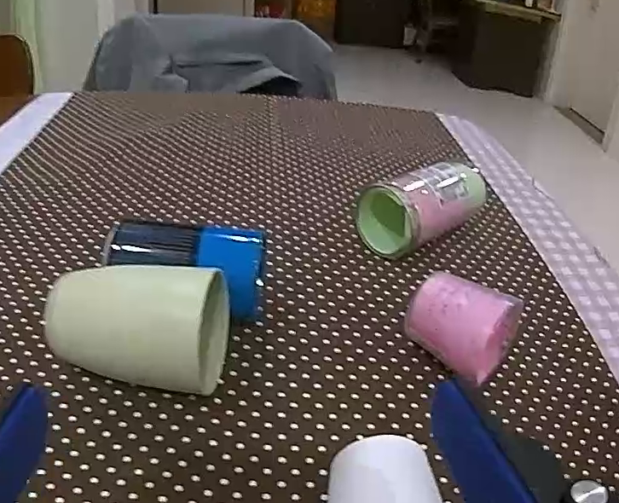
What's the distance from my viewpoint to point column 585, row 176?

Estimated at 270.4 centimeters.

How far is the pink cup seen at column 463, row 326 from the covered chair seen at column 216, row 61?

That's roughly 84.6 centimeters.

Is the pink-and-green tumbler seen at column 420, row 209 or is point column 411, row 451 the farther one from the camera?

The pink-and-green tumbler seen at column 420, row 209 lies farther out.

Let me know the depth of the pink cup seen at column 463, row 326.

I'd estimate 33.7 centimeters.

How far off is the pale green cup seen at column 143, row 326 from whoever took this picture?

It's about 28.1 centimeters away.

